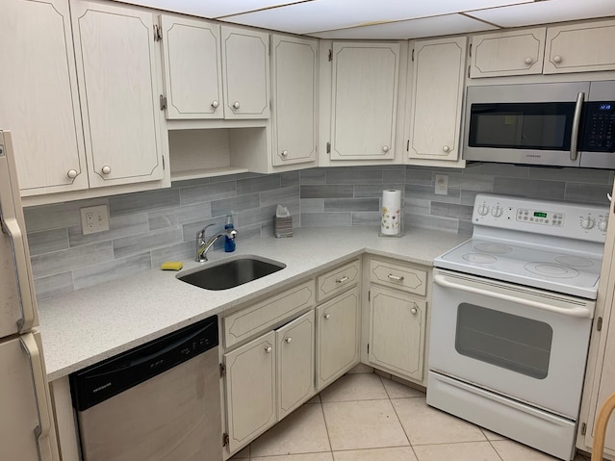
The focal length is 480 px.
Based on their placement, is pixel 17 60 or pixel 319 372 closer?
pixel 17 60

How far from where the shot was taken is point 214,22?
6.77ft

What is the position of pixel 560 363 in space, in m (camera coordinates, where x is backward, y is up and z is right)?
(-2.15, -0.59, 1.13)

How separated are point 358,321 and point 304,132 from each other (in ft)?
3.74

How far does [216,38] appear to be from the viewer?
2080mm

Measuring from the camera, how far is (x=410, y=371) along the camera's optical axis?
2.72 m

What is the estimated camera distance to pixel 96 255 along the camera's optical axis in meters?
2.11

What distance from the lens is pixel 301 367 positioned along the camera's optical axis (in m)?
2.45

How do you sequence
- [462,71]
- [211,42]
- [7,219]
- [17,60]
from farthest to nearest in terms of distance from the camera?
[462,71] → [211,42] → [17,60] → [7,219]

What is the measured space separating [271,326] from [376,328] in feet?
2.69

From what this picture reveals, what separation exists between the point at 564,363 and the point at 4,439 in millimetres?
2122

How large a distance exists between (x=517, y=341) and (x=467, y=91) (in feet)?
4.15

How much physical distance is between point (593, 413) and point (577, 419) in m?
0.08

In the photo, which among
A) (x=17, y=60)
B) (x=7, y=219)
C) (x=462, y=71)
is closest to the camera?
(x=7, y=219)

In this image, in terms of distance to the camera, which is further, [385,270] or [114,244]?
[385,270]

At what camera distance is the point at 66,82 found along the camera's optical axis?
1615mm

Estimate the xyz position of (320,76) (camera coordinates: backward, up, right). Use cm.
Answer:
(-263, 84, 7)

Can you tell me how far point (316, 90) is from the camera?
263cm

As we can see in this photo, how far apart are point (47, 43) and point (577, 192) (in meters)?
2.48

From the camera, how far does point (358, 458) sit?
7.54 ft

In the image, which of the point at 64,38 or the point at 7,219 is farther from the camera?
the point at 64,38

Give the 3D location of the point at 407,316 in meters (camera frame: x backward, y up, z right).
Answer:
(-2.65, -0.47, 0.55)

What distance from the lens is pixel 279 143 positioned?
248 centimetres
